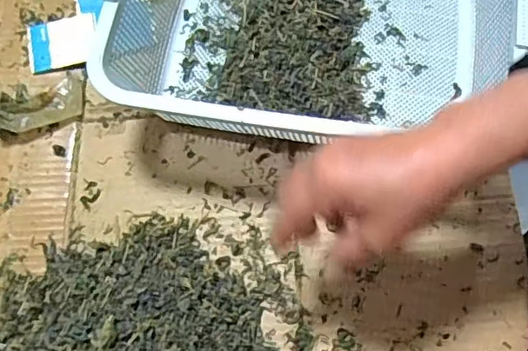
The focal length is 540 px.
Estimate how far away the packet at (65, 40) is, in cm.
55.0
